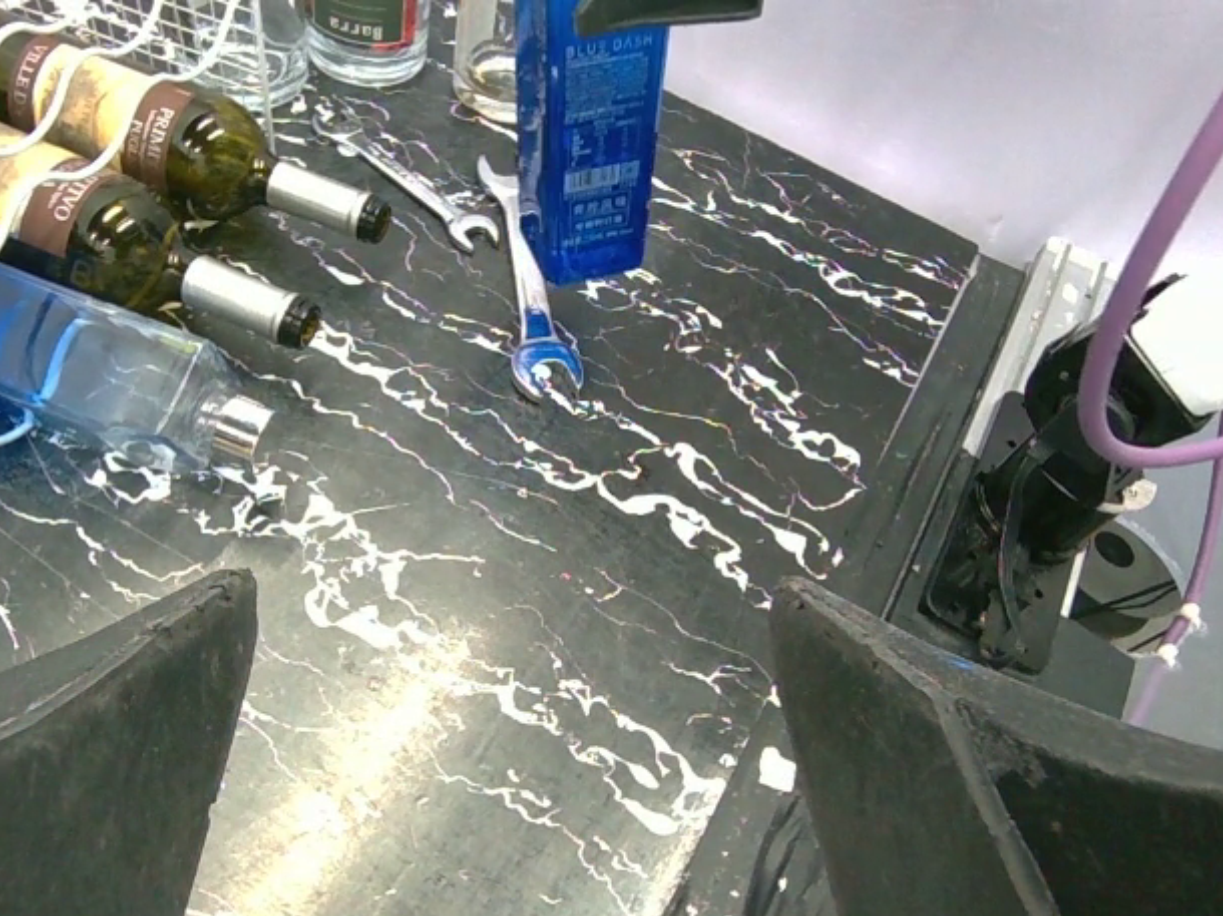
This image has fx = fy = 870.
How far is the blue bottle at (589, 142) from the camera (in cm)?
44.8
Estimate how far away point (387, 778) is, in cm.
38.1
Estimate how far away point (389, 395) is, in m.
0.497
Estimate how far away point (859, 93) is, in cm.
67.3
